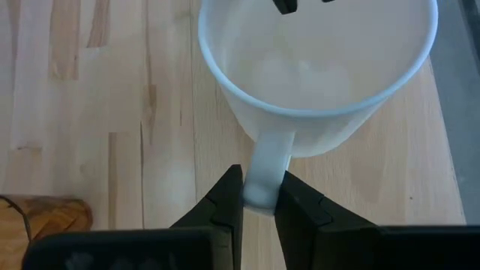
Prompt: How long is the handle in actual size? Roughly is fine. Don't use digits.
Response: Twenty-nine millimetres

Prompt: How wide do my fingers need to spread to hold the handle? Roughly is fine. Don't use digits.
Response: Thirteen millimetres

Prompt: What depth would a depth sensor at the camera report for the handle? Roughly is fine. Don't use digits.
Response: Ninety millimetres

